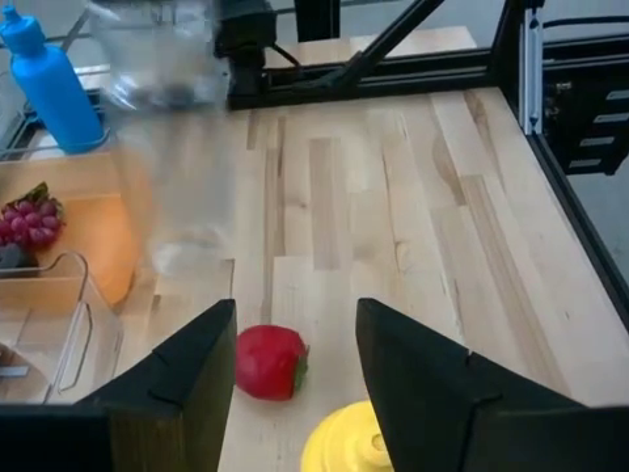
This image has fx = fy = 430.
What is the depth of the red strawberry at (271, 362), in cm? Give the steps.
Physical size ≈ 6.0 cm
Opposite edges: (271, 325), (271, 399)
Size in the image = 399 - 325 = 74 px
Distance = focal length · physical size / size in the image = 430 · 6.0 / 74 = 34.9 cm
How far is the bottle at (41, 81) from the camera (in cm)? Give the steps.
Physical size ≈ 7.2 cm
Opposite edges: (24, 92), (71, 64)
Size in the image = √((71 - 24)² + (92 - 64)²) = 55 px
Distance = focal length · physical size / size in the image = 430 · 7.2 / 55 = 56.3 cm
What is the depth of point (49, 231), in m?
0.526
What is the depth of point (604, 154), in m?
0.674
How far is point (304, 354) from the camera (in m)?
0.362
